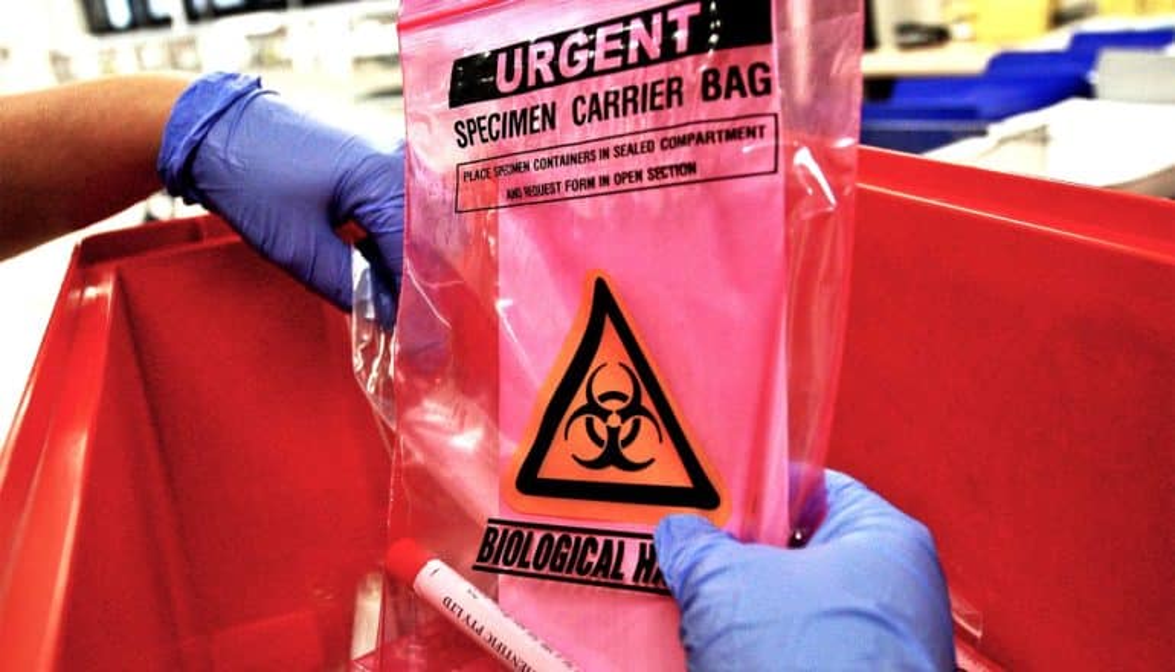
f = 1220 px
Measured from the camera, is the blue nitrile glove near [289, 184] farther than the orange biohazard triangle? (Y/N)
Y.
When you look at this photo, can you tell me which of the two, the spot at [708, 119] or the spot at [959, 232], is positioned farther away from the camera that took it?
The spot at [959, 232].
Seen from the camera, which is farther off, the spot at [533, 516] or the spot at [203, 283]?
The spot at [203, 283].
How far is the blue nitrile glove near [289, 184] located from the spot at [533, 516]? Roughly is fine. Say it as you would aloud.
Twenty-four centimetres.
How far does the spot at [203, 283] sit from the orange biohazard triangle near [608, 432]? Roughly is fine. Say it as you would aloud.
Twenty-eight centimetres.
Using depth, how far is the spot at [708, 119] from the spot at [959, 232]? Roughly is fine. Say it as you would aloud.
Fifteen centimetres.
